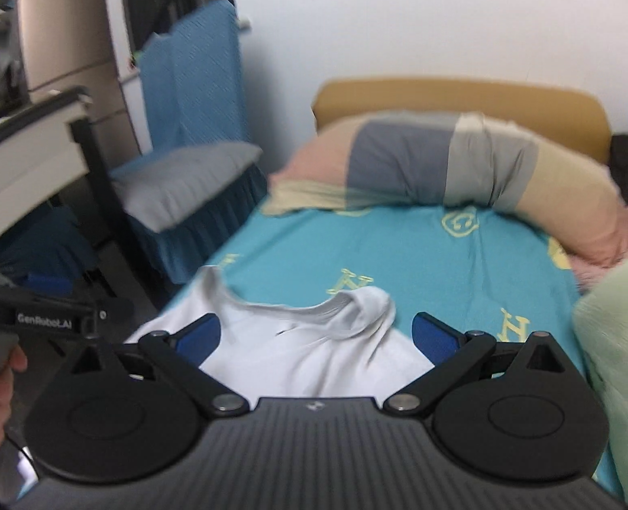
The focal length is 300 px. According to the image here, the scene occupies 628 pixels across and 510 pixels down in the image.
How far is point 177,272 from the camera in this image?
29.96 inches

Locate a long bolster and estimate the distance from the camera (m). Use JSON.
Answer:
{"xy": [474, 171], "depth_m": 0.410}

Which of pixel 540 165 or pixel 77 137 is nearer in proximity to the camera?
pixel 540 165

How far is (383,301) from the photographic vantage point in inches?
10.50

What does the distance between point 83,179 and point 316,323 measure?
0.604 m

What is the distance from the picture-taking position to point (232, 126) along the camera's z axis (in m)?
0.826

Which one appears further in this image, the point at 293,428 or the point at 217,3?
the point at 217,3

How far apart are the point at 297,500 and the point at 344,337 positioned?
233 millimetres

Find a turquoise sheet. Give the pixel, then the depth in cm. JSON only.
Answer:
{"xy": [393, 252], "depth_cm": 39.2}

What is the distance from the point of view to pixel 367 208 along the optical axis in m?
0.489

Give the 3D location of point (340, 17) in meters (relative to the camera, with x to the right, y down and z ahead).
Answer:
(0.077, -0.700, 0.683)

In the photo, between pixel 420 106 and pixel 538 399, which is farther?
pixel 420 106

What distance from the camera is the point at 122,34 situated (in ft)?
3.612

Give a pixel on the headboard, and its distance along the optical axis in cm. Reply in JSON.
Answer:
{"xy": [454, 94], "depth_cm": 60.7}

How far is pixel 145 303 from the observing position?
3.236 ft

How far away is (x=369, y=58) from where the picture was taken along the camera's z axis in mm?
729

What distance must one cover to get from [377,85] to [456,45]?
26.4 centimetres

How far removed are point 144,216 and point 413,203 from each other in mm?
570

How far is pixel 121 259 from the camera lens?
4.058ft

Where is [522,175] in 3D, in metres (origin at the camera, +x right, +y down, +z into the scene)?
(0.322, -0.120, 0.371)

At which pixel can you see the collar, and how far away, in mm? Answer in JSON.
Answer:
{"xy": [332, 309], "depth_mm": 284}
